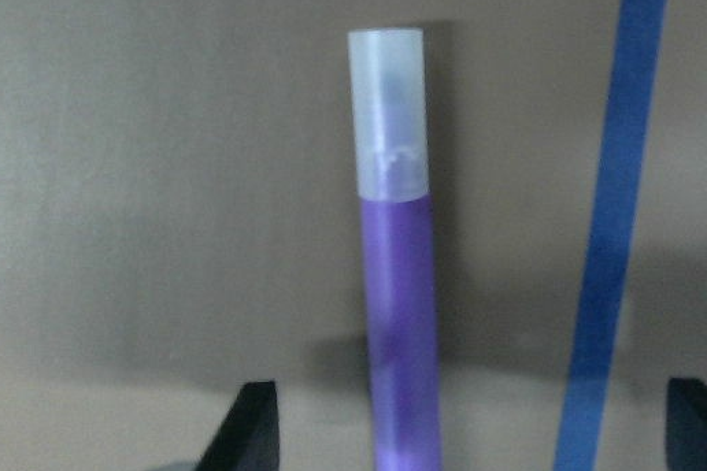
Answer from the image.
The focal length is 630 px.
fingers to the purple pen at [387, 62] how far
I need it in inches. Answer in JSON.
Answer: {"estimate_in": 3.4}
